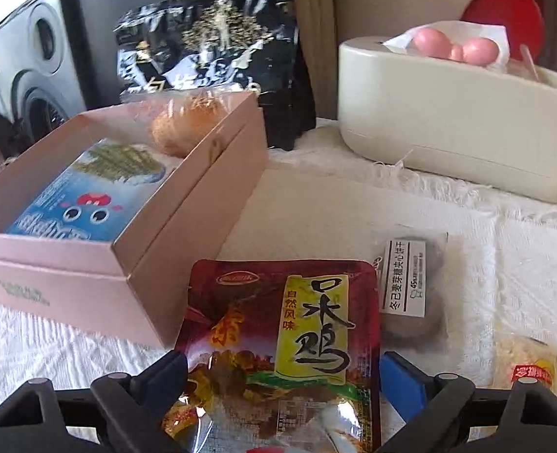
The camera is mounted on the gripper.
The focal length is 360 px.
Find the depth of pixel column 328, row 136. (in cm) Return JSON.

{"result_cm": 35.4}

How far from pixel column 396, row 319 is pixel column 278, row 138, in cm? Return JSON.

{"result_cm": 22.5}

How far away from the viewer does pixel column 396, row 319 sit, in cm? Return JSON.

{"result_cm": 16.7}

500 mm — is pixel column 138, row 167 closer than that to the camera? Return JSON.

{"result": true}

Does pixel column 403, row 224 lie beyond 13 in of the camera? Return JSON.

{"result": false}

